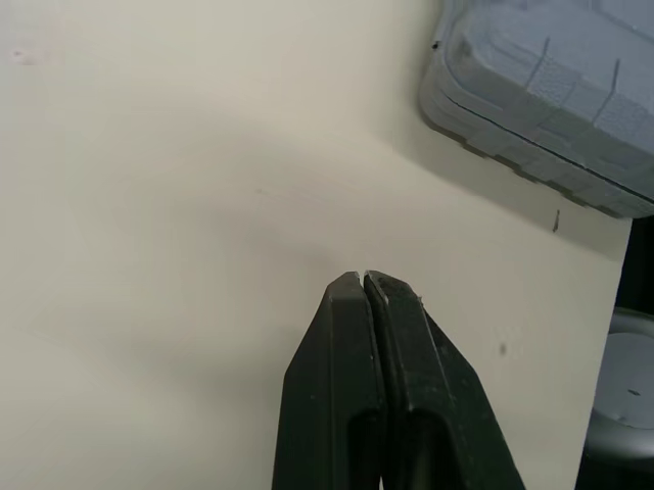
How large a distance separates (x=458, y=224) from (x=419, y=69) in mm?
66

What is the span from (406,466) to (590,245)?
0.518 feet

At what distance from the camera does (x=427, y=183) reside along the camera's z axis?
0.523ft

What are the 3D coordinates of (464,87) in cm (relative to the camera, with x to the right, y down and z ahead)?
(4.6, -5.4, 13.5)

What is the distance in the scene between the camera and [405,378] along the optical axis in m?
0.06

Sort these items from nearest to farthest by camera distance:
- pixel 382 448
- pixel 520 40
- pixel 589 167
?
pixel 382 448 → pixel 520 40 → pixel 589 167

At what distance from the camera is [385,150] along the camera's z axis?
157mm

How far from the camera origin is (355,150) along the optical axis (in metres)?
0.15

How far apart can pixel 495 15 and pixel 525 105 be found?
0.098 ft

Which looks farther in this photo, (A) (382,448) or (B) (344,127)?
(B) (344,127)

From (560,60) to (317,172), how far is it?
0.09 metres

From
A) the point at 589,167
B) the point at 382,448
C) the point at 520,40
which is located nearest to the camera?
the point at 382,448

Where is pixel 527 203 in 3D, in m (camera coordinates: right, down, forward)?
(0.084, -0.018, 0.169)

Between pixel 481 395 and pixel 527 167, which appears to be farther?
pixel 527 167

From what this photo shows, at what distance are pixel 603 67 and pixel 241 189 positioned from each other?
0.12 metres

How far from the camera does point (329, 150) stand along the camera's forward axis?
0.15m

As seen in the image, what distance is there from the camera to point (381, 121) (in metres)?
0.16

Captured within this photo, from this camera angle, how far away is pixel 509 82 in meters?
0.13

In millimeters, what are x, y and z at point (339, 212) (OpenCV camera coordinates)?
(4, -13, 148)

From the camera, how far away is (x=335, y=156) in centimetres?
15.2

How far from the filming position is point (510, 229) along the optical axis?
0.543 feet

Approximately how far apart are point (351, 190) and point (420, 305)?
85 millimetres

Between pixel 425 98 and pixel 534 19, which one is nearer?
pixel 534 19
